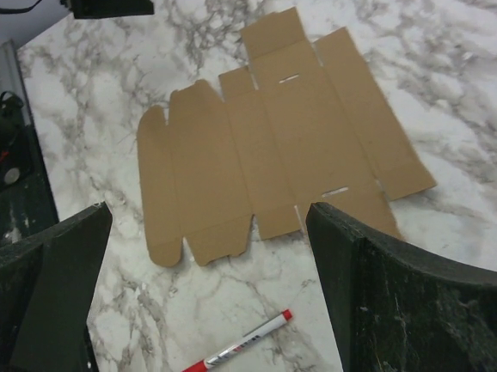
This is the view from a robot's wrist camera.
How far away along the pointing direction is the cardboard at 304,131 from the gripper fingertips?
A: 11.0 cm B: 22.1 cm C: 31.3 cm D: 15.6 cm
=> B
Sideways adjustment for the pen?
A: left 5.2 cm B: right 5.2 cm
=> B
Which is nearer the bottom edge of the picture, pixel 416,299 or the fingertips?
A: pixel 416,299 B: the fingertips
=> A
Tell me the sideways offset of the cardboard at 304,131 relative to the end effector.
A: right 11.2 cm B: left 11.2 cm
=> A
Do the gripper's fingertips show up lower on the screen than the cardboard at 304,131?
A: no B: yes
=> B
